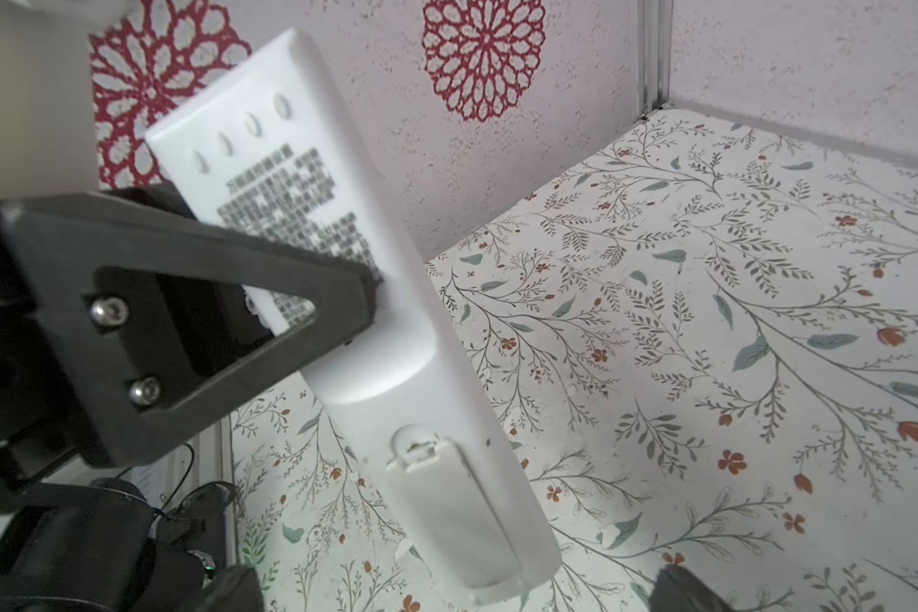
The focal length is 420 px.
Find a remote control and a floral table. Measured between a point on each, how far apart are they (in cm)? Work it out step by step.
Remote control: at (433, 403), depth ≈ 12.7 cm
Floral table: at (769, 377), depth ≈ 31.5 cm
Difference across the image ≈ 24.3 cm
Depth difference = 31.5 - 12.7 = 18.8 cm
Distance = √(difference across the image² + depth difference²) = √(24.3² + 18.8²) = 30.7 cm
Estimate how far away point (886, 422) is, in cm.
27.2
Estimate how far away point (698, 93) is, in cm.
58.9
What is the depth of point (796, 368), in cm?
31.3
